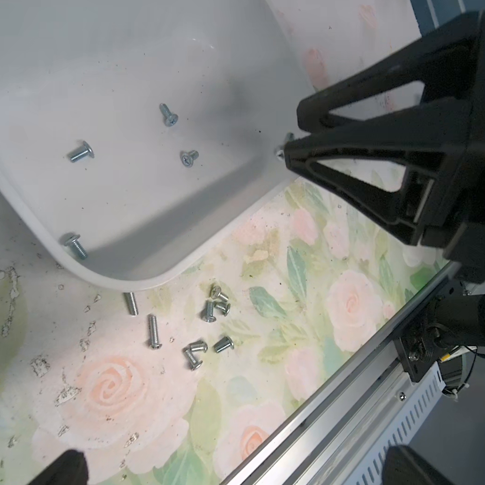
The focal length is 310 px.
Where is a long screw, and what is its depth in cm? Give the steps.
Pixel: (152, 331)
Opposite edges: (150, 314), (156, 348)
Size in the image = √((156 - 150)² + (348 - 314)²) = 35 px
Real size ≈ 2.5 cm
Depth = focal length × real size / size in the image = 310 × 2.5 / 35 = 22.1 cm
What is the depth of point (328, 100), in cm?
16.4
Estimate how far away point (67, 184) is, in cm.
21.6
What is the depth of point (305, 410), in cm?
31.4
